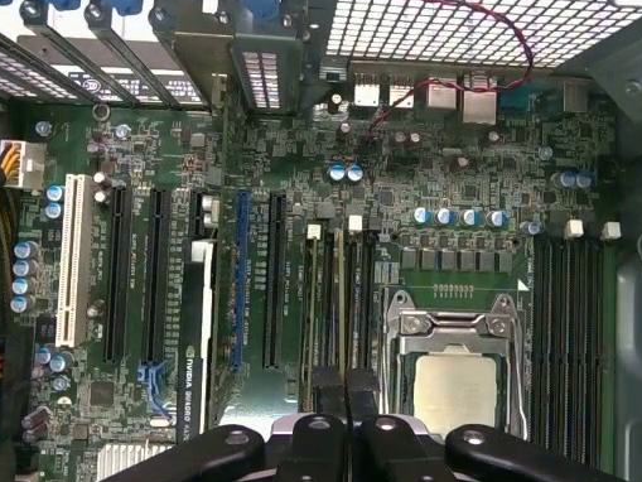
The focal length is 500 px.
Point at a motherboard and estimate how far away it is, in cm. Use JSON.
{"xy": [225, 254], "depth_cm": 20.2}
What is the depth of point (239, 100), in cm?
22.2
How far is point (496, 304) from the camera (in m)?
0.27
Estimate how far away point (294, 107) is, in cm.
25.6
